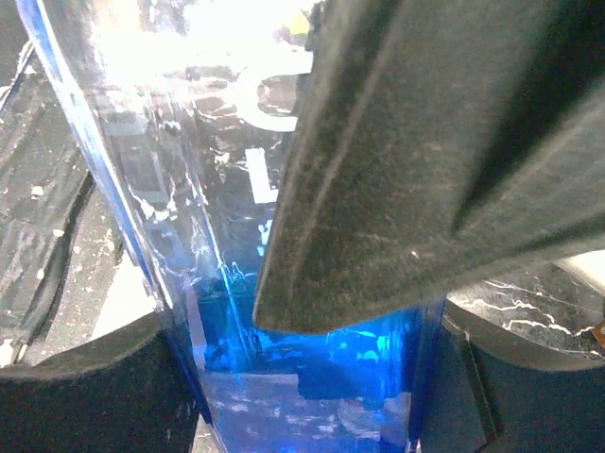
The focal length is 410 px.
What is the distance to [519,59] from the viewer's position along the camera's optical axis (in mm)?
41

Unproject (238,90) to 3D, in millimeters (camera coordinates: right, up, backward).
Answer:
(-10, 21, -63)

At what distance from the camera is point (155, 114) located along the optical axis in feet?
0.214

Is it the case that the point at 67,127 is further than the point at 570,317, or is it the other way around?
the point at 570,317

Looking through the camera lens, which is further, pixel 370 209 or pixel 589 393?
pixel 370 209

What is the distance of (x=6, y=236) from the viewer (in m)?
0.250

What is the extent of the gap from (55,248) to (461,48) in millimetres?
274

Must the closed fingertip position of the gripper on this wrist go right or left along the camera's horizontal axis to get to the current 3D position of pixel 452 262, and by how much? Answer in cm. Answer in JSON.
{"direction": "right", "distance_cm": 1.7}

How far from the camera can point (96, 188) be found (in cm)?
26.8

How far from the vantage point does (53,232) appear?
10.12 inches

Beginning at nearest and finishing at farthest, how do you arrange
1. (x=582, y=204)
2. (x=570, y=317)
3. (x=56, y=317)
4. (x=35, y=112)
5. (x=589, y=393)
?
(x=589, y=393) → (x=582, y=204) → (x=56, y=317) → (x=35, y=112) → (x=570, y=317)

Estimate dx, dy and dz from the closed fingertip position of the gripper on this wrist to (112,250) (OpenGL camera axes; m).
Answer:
(-0.123, 0.005, -0.113)

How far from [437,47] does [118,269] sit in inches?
10.13

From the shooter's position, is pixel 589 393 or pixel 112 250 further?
pixel 112 250

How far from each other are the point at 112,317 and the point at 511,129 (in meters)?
0.257

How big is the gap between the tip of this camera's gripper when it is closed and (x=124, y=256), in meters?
0.162

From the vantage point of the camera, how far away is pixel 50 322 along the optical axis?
24.6 cm

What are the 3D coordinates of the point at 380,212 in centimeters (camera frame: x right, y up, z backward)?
(1.0, 0.2, -5.2)

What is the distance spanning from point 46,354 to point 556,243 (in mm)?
274

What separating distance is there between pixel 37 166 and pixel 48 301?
85mm

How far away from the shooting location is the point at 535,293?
1.012 ft

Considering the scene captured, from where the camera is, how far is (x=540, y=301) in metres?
0.308

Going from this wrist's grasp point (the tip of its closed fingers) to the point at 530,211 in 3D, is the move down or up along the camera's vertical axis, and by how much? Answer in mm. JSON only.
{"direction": "up", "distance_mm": 22}

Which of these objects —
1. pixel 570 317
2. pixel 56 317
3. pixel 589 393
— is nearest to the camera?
pixel 589 393

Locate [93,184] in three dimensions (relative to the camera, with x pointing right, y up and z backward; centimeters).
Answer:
(-13.5, 2.7, -26.9)

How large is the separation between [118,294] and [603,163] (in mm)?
260

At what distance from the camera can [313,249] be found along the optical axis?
5.9cm
